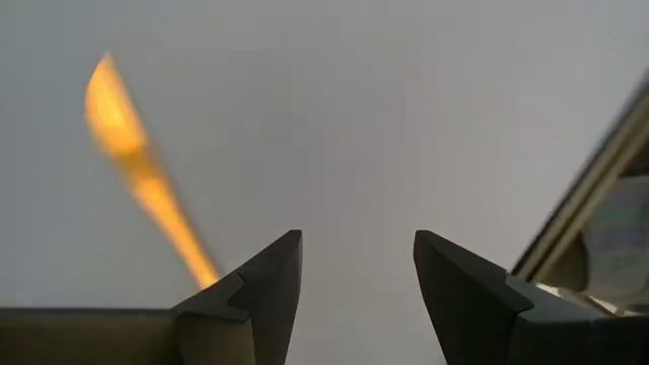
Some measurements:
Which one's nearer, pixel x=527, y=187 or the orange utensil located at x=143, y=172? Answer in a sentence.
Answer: The orange utensil located at x=143, y=172 is nearer the lens.
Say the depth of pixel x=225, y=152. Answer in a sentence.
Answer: The depth is 13.9 cm.
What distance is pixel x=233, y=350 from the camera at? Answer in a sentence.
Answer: I'd say 4.8 cm.
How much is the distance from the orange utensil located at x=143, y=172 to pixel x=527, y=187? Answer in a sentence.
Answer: I'd say 19.8 cm.
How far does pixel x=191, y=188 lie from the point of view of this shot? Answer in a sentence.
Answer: The depth is 14.0 cm.
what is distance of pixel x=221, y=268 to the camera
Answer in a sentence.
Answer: It's 15.4 cm away.
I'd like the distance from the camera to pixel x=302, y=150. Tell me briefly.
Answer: Somewhere near 14.8 cm.
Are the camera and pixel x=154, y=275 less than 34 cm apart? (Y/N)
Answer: Y
